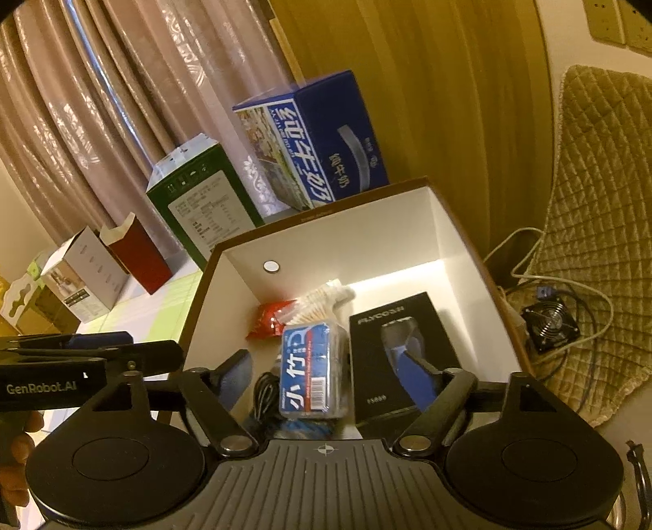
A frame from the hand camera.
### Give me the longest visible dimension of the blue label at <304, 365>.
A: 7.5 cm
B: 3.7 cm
A

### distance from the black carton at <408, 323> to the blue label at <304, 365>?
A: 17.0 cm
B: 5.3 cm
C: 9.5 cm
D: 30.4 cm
C

